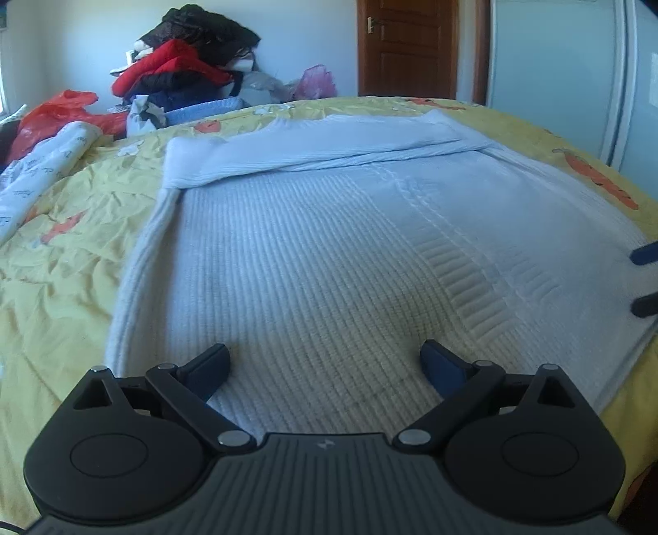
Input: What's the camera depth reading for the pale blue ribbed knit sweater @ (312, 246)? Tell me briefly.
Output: Estimated at 7.9in.
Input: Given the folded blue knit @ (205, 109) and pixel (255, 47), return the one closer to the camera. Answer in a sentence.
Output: The closer one is the folded blue knit @ (205, 109).
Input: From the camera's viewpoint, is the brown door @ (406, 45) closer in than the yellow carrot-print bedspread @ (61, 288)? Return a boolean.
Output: False
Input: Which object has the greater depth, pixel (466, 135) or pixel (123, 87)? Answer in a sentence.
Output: It would be pixel (123, 87).
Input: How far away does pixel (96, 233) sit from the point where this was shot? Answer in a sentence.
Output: The depth is 9.8in.
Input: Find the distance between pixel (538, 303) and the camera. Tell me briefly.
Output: 6.1in from the camera.
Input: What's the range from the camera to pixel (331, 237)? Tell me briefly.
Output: 8.2in from the camera.
